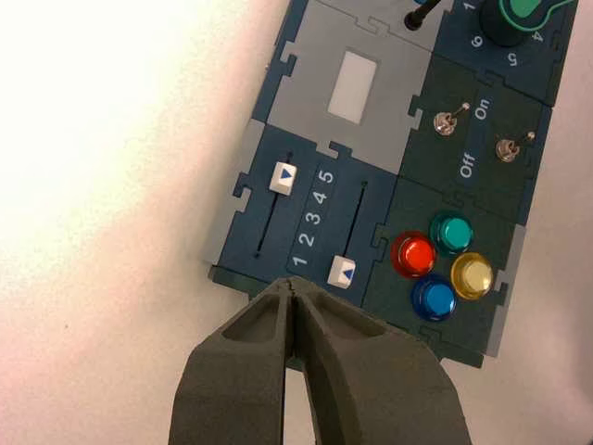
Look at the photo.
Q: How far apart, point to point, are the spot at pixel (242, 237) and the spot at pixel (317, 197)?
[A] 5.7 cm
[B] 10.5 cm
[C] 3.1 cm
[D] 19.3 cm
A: A
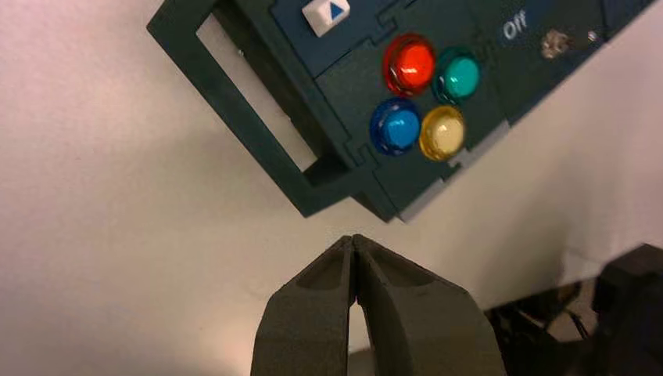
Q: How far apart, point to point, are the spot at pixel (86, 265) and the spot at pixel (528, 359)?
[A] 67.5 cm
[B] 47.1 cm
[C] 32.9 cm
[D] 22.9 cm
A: B
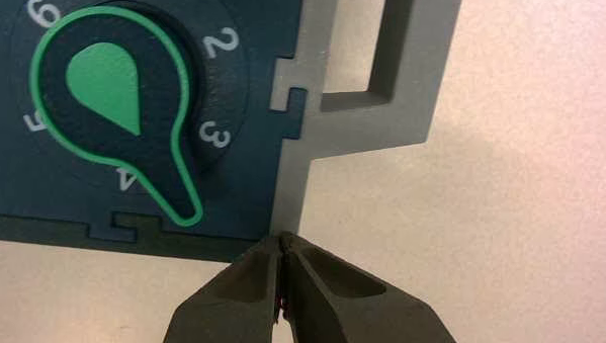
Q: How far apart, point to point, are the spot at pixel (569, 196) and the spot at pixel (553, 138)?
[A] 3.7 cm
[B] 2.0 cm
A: A
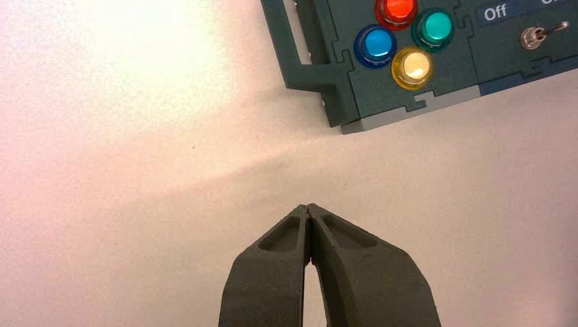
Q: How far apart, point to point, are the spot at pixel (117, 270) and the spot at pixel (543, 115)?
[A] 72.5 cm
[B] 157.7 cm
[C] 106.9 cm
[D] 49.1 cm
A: D
